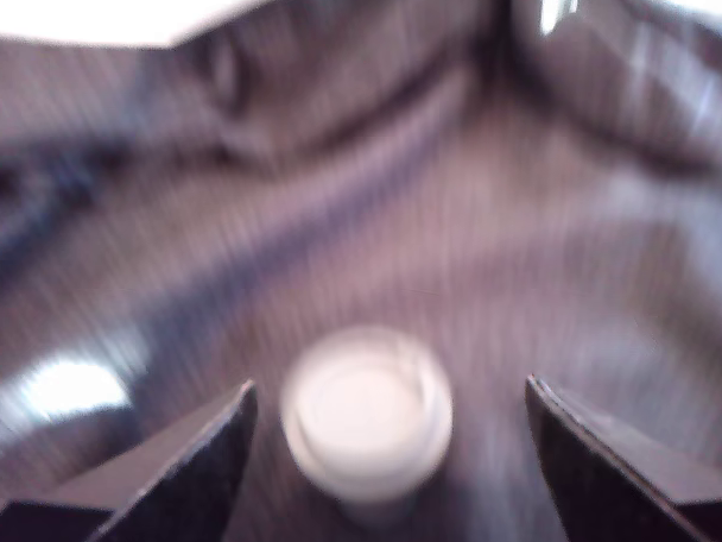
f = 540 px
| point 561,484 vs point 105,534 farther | point 561,484 |
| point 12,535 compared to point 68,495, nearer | point 12,535 |
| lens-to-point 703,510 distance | 7.1cm |
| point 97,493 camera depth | 8.2cm |
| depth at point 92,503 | 7.7cm |
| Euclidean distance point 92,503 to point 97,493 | 0.5cm |
